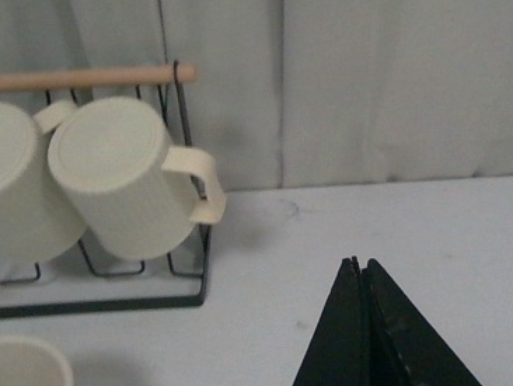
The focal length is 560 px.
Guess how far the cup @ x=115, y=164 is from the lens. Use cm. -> 33.7 cm
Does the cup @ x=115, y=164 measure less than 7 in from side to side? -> yes
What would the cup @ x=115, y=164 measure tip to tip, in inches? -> 4.6 in
